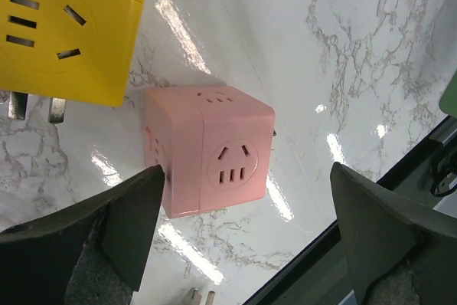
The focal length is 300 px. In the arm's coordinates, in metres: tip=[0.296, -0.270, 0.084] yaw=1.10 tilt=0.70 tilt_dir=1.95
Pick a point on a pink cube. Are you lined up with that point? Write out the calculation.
Pink cube: pixel (210, 149)
Going straight down, the gripper lands at: (232, 159)
Offset right in the picture ≈ -0.012 m
Offset up in the picture ≈ 0.008 m
Picture right, in the arm's axes = (cos(yaw), sin(yaw)) = (cos(1.10), sin(1.10)) = (0.454, 0.891)
Picture up, in the arm's axes = (-sin(yaw), cos(yaw)) = (-0.891, 0.454)
Move = offset right × picture right + offset up × picture up = -0.012 × (0.454, 0.891) + 0.008 × (-0.891, 0.454) = (-0.013, -0.007) m
Goal = tip + move = (0.296, -0.270) + (-0.013, -0.007) = (0.283, -0.277) m
Distance to move = √((-0.013)² + (-0.007)²) = 0.015 m
Lined up (within 0.02 m)? 0.015 < 0.02, so yes
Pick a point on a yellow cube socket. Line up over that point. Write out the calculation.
Yellow cube socket: pixel (65, 25)
Going straight down, the gripper lands at: (232, 159)
Offset right in the picture ≈ -0.064 m
Offset up in the picture ≈ 0.069 m
Picture right, in the arm's axes = (cos(yaw), sin(yaw)) = (cos(1.10), sin(1.10)) = (0.454, 0.891)
Picture up, in the arm's axes = (-sin(yaw), cos(yaw)) = (-0.891, 0.454)
Move = offset right × picture right + offset up × picture up = -0.064 × (0.454, 0.891) + 0.069 × (-0.891, 0.454) = (-0.091, -0.026) m
Goal = tip + move = (0.296, -0.270) + (-0.091, -0.026) = (0.205, -0.296) m
Distance to move = √((-0.091)² + (-0.026)²) = 0.095 m
Already lined up (within 0.02 m)? 0.095 ≥ 0.02, so no
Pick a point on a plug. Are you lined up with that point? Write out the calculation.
Plug: pixel (197, 303)
Going straight down, the gripper lands at: (232, 159)
Offset right in the picture ≈ -0.012 m
Offset up in the picture ≈ -0.160 m
Picture right, in the arm's axes = (cos(yaw), sin(yaw)) = (cos(1.10), sin(1.10)) = (0.454, 0.891)
Picture up, in the arm's axes = (-sin(yaw), cos(yaw)) = (-0.891, 0.454)
Move = offset right × picture right + offset up × picture up = -0.012 × (0.454, 0.891) + (-0.160) × (-0.891, 0.454) = (0.137, -0.083) m
Goal = tip + move = (0.296, -0.270) + (0.137, -0.083) = (0.433, -0.353) m
Distance to move = √(0.137² + (-0.083)²) = 0.160 m
Lined up (within 0.02 m)? 0.160 ≥ 0.02, so no
